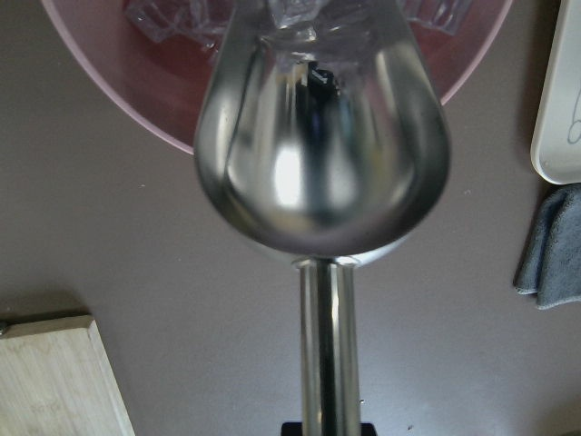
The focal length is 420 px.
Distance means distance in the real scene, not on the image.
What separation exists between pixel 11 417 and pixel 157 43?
312 mm

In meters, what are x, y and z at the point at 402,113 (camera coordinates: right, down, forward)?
(0.035, -0.032, 0.132)

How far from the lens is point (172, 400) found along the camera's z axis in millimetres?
373

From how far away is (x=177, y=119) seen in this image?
0.210 m

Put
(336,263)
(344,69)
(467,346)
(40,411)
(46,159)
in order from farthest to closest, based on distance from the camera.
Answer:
1. (467,346)
2. (40,411)
3. (46,159)
4. (344,69)
5. (336,263)

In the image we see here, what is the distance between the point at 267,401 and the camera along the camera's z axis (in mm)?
393

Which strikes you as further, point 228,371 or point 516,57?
point 228,371

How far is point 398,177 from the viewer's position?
4.99 inches

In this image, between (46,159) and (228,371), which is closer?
(46,159)

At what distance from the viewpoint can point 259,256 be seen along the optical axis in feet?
1.071

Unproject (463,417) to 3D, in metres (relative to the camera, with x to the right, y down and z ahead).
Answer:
(0.185, 0.217, 0.452)

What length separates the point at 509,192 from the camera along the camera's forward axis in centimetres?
33.9

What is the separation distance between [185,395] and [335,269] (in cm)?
31.7

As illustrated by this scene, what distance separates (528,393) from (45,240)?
49.1 cm

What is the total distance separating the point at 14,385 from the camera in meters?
0.318

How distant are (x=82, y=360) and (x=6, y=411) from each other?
3.08 inches

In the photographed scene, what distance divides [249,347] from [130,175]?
6.95 inches

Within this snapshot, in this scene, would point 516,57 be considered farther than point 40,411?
No

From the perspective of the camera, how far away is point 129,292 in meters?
0.320

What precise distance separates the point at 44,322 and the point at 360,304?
250 mm

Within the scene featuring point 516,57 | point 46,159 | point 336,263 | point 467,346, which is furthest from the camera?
point 467,346

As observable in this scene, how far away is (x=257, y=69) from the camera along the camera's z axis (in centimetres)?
13.5

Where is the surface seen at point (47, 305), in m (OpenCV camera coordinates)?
(-0.183, 0.067, 0.314)
